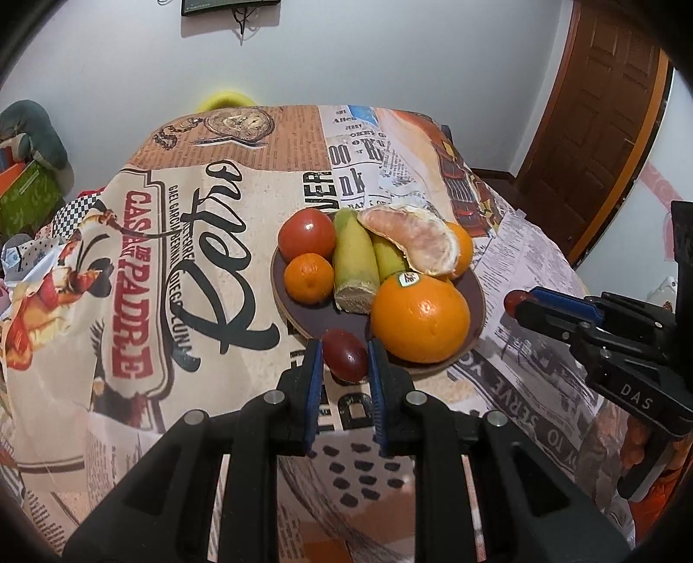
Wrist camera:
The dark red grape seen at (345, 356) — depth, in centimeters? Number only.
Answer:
11.1
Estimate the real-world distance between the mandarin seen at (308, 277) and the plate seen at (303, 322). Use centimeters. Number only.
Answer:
3.1
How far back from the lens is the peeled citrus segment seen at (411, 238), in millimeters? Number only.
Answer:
205
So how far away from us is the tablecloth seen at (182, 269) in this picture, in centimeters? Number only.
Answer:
20.5
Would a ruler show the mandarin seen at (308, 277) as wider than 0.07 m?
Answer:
Nope
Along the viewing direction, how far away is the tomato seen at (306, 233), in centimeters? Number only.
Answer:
20.3
